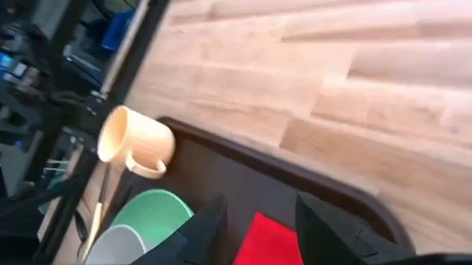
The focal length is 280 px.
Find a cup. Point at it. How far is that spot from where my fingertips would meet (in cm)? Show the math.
Where the fingertips would meet: pixel (261, 204), depth ≈ 10.9 cm
Cup: pixel (137, 138), depth ≈ 39.1 cm
Forward = object depth − fingertip depth = 39.1 − 10.9 = 28.2 cm
Right of the fingertips ≈ -14.6 cm
Down from the fingertips ≈ -4.3 cm
Straight-line distance = √(forward² + right² + down²) = √(28.2² + (-14.6)² + (-4.3)²) = 32.0 cm
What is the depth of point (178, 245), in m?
0.066
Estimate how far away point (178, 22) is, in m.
0.590
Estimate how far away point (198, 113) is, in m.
0.444
